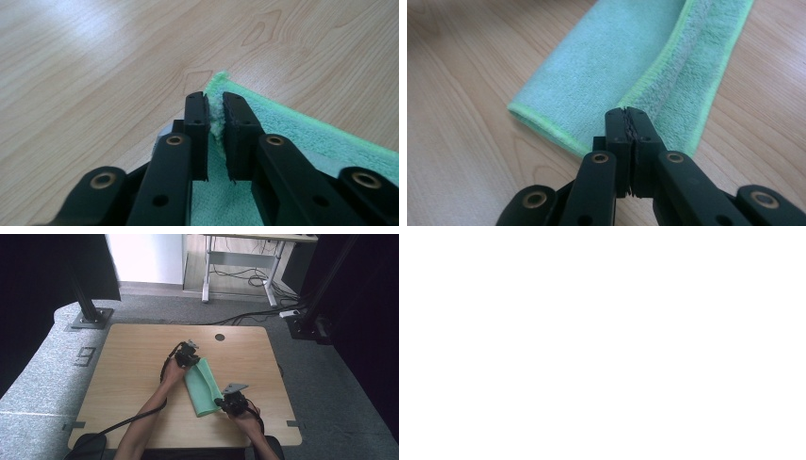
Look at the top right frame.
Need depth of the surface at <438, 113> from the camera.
Close to 15.6 cm.

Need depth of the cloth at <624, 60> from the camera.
Close to 15.9 cm.

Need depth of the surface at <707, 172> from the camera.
Close to 13.1 cm.

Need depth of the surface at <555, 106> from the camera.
Close to 13.6 cm.

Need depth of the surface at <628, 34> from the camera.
Close to 16.8 cm.

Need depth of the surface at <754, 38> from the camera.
Close to 17.6 cm.

